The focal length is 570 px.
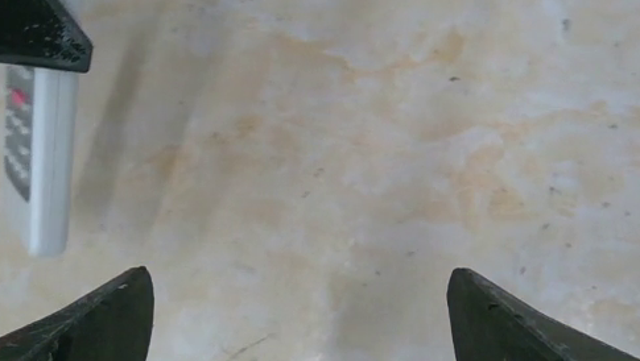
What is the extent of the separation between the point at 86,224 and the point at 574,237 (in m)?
0.258

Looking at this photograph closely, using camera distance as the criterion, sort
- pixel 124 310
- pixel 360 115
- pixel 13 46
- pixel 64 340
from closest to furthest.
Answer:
pixel 64 340
pixel 124 310
pixel 13 46
pixel 360 115

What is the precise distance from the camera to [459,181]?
0.284 metres

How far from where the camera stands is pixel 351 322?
0.284 m

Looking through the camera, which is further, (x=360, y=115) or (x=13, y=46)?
(x=360, y=115)

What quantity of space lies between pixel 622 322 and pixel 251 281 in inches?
7.06

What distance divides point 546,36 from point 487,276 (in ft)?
0.403

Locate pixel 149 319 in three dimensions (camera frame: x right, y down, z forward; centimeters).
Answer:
(-4.3, 3.5, 14.2)

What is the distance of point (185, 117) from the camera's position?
31.8 centimetres

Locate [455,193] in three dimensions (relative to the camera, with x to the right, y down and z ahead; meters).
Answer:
(0.067, 0.006, 0.283)

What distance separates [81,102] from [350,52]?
6.26 inches

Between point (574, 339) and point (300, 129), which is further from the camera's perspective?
point (300, 129)

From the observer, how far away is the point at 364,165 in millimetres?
294

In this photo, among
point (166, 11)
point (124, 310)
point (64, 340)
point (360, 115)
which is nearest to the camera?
point (64, 340)

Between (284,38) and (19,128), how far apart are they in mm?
141

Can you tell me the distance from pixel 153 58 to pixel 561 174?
0.227m

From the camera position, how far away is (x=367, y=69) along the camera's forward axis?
0.989 ft

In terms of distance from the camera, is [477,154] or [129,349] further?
[477,154]

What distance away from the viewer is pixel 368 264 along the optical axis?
0.286 meters

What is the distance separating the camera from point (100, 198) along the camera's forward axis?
321 millimetres

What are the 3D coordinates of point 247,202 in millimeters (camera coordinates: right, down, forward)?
(-39, 12, 304)

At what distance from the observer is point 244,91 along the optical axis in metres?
0.313

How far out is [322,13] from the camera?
311 millimetres
